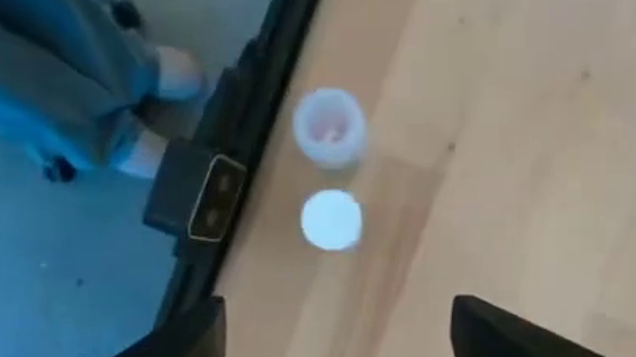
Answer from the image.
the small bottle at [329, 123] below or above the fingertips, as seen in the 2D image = above
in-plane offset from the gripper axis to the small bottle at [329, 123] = right: 0.3 cm / up: 2.1 cm
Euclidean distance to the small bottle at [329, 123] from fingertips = 13.5 cm
